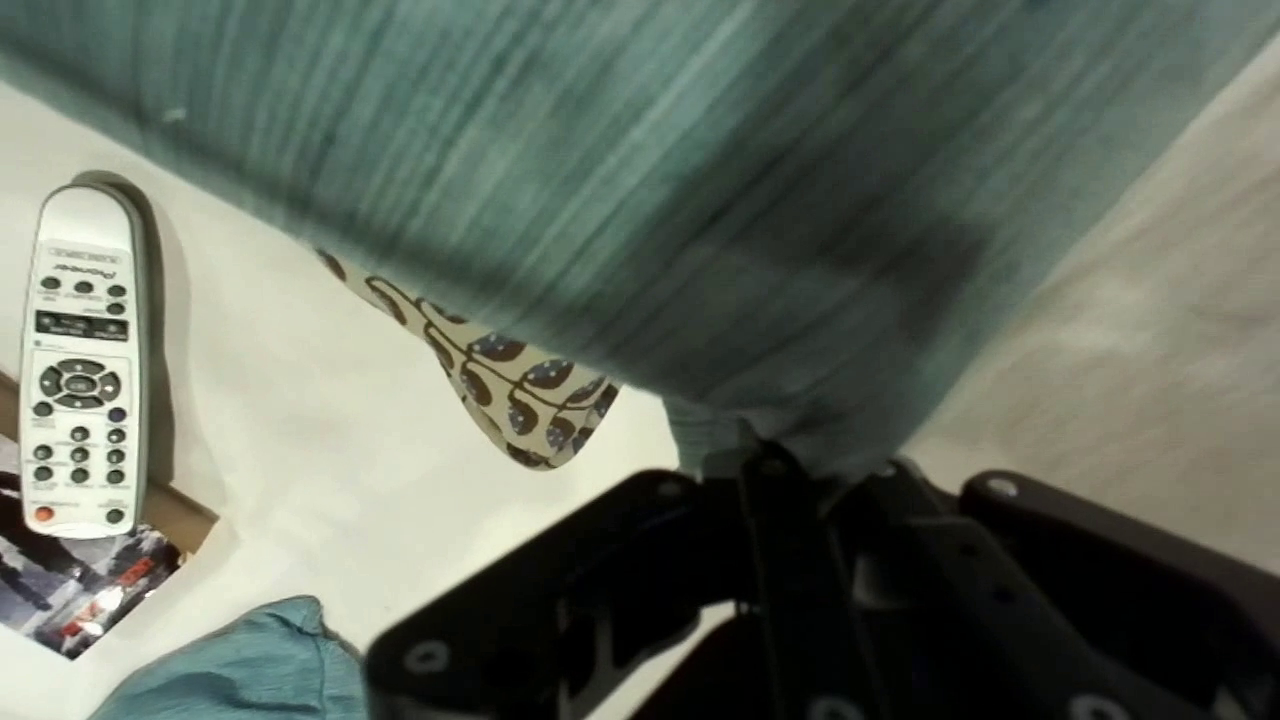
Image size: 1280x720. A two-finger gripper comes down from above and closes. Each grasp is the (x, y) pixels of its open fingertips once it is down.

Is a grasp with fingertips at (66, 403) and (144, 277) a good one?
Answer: No

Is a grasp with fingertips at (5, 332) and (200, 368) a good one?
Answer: Yes

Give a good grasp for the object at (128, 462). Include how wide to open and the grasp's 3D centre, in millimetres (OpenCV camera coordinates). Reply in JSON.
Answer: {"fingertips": [[14, 377], [197, 394]], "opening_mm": 80, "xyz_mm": [-257, 11, 352]}

